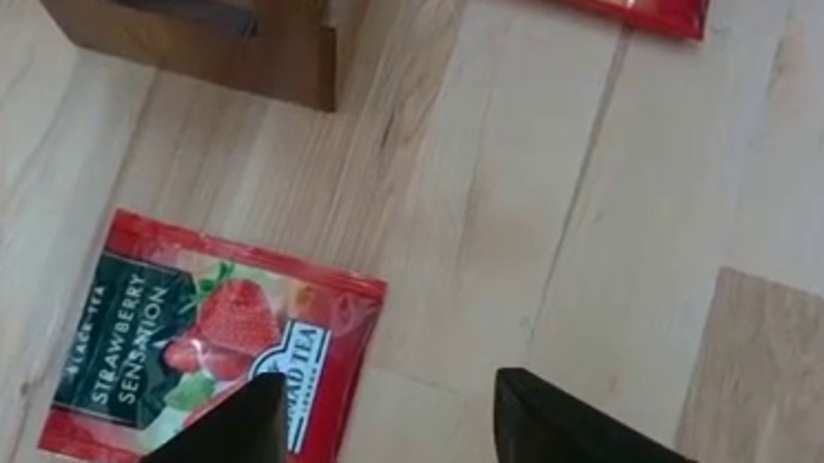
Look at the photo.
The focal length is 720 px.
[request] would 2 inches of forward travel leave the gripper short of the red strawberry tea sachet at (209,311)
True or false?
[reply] true
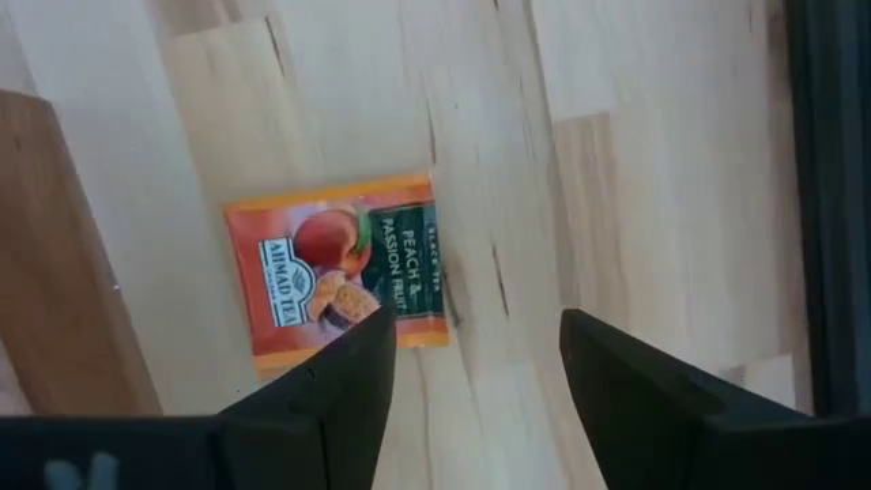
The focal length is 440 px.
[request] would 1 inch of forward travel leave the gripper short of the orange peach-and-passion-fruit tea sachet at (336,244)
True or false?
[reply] true
